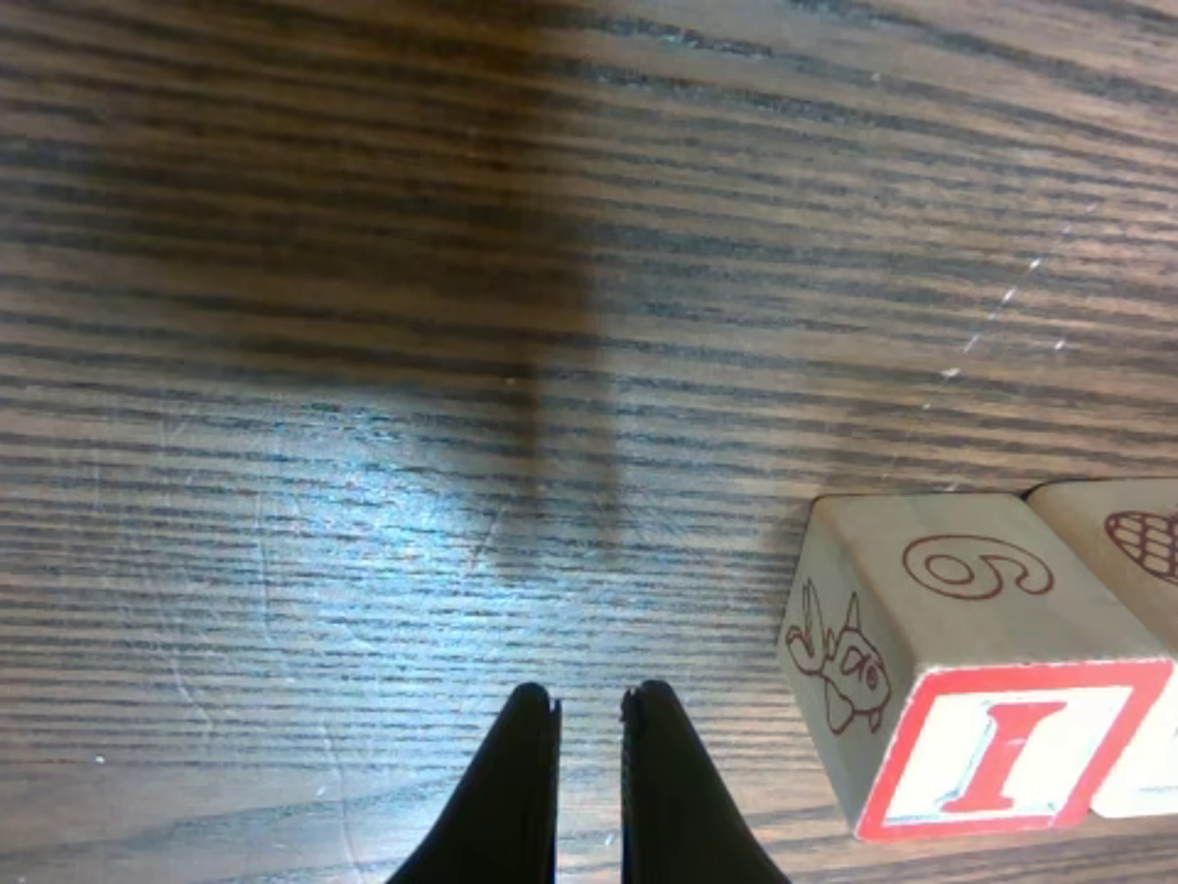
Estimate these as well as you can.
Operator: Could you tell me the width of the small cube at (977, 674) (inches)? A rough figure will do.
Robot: Around 2 in, I'd say.
